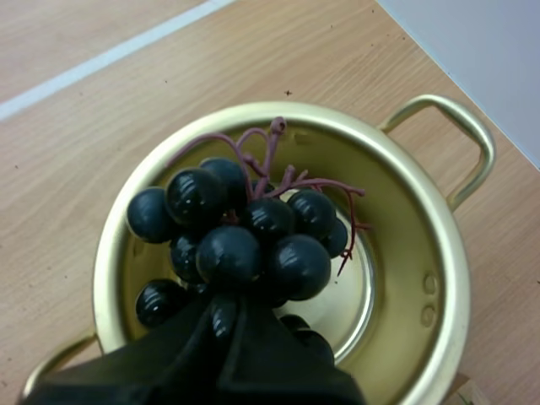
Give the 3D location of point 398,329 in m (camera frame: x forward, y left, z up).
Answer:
(0.164, -0.064, -0.063)

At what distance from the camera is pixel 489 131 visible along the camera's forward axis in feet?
0.800

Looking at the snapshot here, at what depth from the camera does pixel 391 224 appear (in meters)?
0.176

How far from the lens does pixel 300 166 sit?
182mm

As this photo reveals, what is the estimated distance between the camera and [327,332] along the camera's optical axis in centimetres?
19.5

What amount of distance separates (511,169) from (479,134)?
12.7cm

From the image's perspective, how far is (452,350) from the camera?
13.3cm

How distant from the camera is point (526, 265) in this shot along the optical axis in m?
0.217

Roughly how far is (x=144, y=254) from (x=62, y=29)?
22.4 centimetres

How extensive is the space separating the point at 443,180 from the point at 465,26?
5.57 inches

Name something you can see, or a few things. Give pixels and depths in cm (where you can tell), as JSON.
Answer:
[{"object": "pot", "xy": [426, 283], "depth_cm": 15.4}, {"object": "grapes", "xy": [245, 232]}]

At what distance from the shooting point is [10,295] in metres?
0.203

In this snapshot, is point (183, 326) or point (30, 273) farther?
point (30, 273)

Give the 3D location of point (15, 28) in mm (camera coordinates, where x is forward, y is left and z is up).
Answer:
(260, 205, 142)

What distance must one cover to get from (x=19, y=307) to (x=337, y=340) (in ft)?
0.644

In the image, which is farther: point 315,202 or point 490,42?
point 490,42

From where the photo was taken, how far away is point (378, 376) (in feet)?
0.500

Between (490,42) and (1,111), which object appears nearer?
(1,111)
